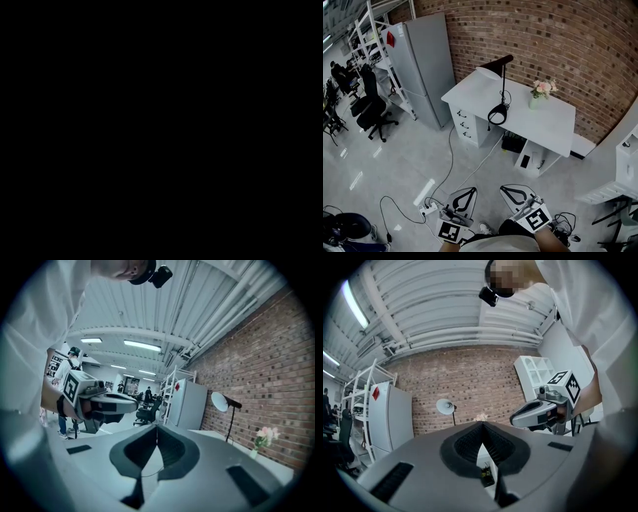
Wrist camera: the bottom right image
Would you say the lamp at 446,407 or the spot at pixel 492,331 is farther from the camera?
spot at pixel 492,331

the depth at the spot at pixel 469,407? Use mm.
1186

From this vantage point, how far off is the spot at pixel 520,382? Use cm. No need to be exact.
149

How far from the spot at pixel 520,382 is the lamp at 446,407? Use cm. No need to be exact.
147

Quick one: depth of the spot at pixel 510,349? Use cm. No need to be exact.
179

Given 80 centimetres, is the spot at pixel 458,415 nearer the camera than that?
Nope.

